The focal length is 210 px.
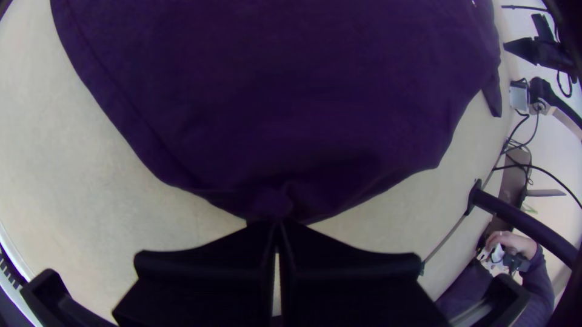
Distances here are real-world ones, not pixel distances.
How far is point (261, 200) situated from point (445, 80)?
0.712 feet

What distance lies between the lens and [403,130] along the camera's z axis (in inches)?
5.77

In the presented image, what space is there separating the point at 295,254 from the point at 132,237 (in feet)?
0.408

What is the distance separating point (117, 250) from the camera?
0.372 ft

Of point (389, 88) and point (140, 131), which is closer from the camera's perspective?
point (140, 131)

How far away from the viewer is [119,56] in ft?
0.273

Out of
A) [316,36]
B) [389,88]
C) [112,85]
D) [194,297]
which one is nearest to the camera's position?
[194,297]

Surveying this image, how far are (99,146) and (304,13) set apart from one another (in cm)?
15.7

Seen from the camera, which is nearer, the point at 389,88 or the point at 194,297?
the point at 194,297

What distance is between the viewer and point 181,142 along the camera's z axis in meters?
0.107

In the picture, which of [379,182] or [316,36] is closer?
[316,36]

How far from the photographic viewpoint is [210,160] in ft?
0.378

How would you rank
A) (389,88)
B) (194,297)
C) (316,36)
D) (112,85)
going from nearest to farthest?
1. (194,297)
2. (112,85)
3. (316,36)
4. (389,88)

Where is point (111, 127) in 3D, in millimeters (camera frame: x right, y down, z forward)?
(-96, -23, 93)

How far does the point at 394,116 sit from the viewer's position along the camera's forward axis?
14.4 cm

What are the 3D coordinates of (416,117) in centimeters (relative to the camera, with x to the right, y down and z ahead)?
(12.3, -4.4, 14.9)

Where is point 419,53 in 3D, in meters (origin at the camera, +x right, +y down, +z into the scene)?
(0.134, -0.107, 0.140)

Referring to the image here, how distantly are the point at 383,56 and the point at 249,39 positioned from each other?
10.6cm

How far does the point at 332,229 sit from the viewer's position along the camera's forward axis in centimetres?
15.2

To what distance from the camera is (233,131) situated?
117 mm

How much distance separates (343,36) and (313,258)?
5.68 inches

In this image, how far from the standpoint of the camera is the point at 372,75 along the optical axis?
136mm

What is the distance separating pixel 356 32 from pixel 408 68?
60mm
